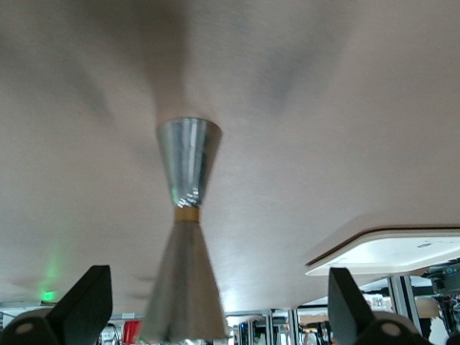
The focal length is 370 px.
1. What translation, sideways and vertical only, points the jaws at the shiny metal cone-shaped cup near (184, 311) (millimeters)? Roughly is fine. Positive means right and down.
(-16, 12)
